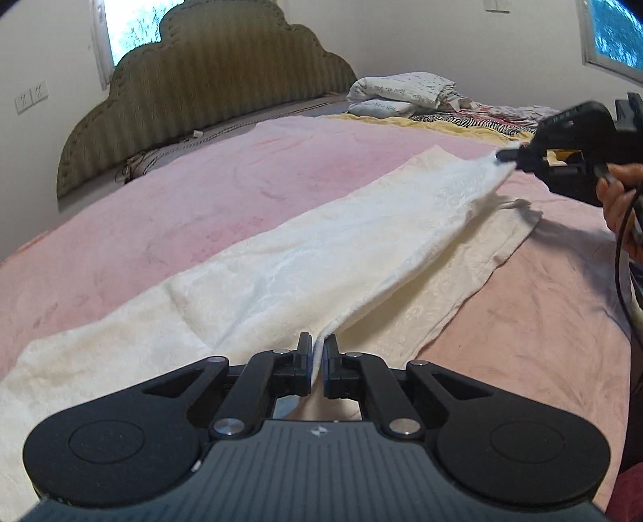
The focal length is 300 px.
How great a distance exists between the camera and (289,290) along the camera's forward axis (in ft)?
0.61

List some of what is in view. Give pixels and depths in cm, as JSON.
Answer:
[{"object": "pink bed", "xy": [140, 217], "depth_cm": 42.6}]

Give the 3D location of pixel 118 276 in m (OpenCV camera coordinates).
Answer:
(-0.239, 0.009, 0.295)

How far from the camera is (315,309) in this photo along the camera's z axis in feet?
0.56

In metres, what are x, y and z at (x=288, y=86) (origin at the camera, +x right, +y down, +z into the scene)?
(-0.203, -1.157, 1.633)

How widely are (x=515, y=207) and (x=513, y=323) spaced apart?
187 millimetres

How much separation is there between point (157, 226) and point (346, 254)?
312mm

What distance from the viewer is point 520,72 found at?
1.21 metres

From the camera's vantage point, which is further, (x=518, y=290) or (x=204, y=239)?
(x=204, y=239)

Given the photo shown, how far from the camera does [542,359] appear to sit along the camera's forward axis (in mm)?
153

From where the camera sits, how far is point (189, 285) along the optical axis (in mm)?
241

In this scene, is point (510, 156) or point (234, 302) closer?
point (234, 302)

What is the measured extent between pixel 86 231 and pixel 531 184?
0.76 metres

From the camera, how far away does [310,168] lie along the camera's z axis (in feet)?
1.54

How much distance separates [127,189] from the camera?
0.58 m

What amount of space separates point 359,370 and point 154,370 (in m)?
0.16

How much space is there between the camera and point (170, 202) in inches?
17.76

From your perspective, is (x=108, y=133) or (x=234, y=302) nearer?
(x=234, y=302)
